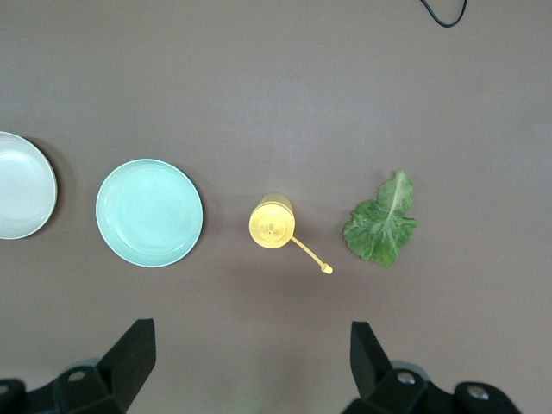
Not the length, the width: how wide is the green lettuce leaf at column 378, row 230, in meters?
Around 0.104 m

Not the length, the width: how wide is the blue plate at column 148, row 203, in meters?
Around 0.196 m

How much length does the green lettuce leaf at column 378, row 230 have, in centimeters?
Around 16.2 cm

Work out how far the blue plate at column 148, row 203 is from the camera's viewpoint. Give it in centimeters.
Around 61.7 cm

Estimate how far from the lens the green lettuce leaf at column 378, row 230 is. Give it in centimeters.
Around 59.3 cm

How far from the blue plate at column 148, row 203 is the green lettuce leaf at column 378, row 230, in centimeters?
Around 42.1 cm

